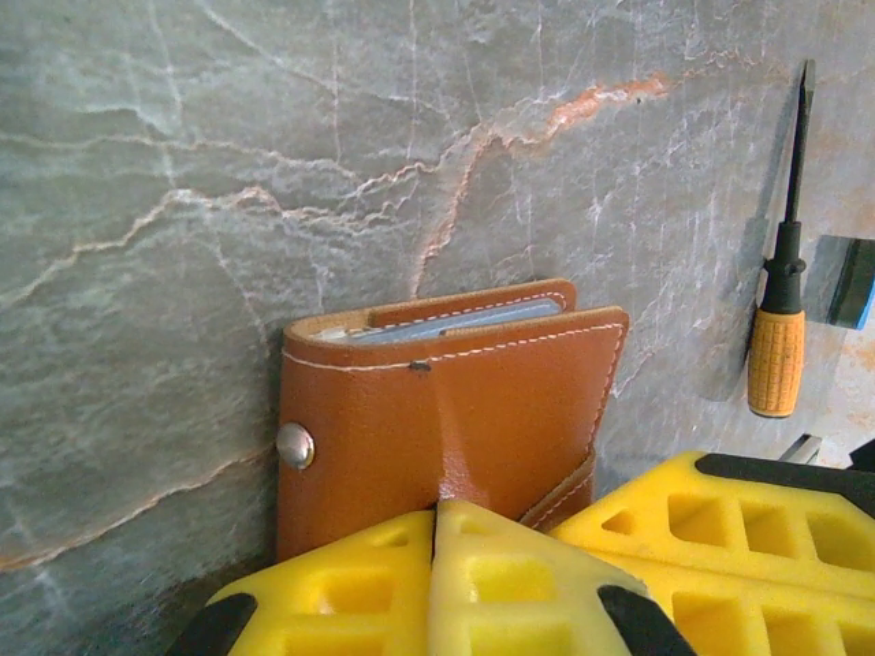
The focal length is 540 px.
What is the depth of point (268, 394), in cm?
7.7
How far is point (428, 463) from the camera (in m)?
0.086
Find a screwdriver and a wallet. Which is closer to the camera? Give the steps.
Screwdriver: at (779, 321), depth ≈ 24.7 cm
Wallet: at (417, 403), depth ≈ 8.1 cm
Compare the depths: 8.1 < 24.7
Closer to the camera: wallet
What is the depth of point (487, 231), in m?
0.103
